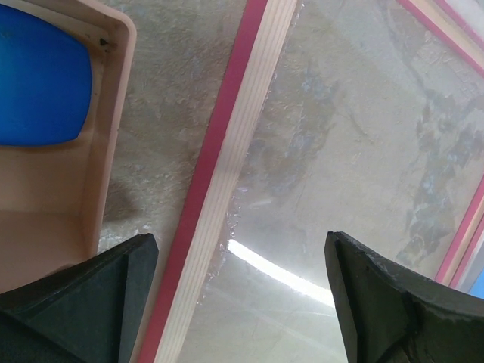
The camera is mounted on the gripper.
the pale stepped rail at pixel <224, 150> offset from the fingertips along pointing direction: 1.9 inches.
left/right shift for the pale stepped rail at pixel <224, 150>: Left 0.4 inches.
